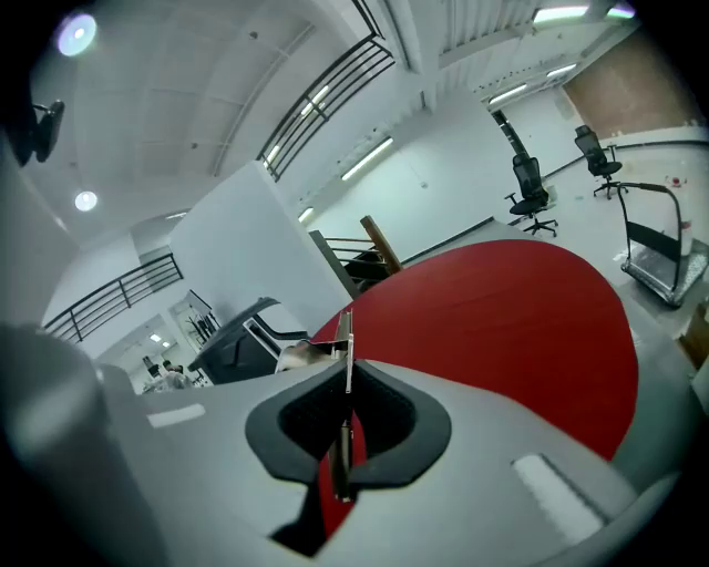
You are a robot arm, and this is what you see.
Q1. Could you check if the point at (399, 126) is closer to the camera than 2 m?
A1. no

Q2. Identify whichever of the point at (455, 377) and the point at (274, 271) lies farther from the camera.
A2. the point at (274, 271)

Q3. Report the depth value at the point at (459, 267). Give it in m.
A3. It's about 0.55 m away.

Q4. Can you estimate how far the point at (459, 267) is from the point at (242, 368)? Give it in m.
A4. About 1.11 m apart.

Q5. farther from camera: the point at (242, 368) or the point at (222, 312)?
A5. The point at (222, 312), I'd say.

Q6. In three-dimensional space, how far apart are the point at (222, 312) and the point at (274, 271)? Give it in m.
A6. approx 1.71 m

